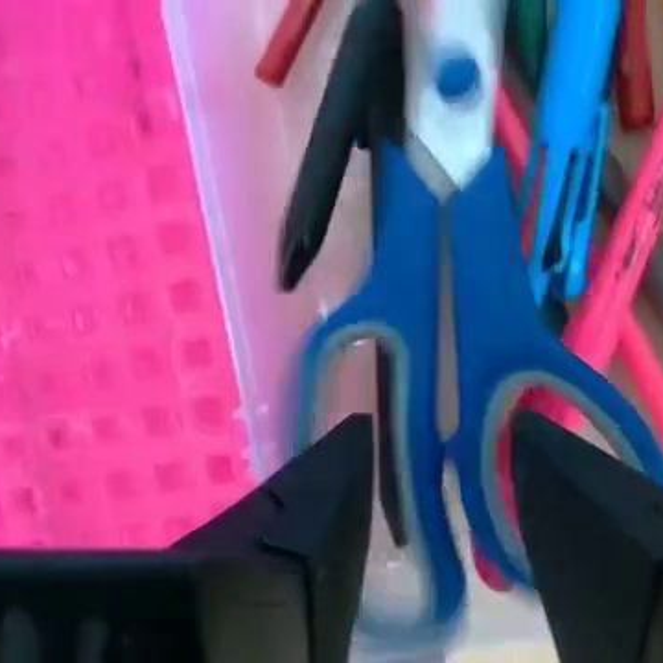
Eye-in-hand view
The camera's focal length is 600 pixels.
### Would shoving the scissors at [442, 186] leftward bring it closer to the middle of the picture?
yes

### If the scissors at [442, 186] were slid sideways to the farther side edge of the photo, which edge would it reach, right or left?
left

